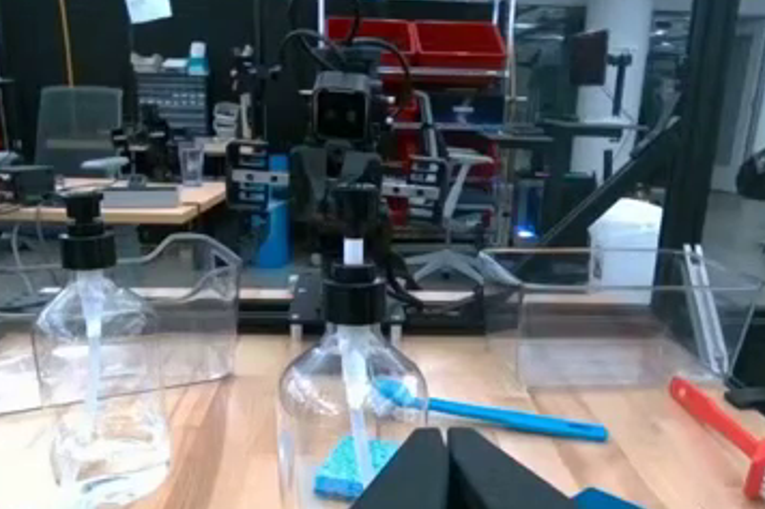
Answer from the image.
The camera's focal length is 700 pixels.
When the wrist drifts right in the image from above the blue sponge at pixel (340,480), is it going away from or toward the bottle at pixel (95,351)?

Away from

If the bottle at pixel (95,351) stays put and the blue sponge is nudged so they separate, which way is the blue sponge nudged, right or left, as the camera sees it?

Right

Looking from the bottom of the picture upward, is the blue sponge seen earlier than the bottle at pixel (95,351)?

Yes

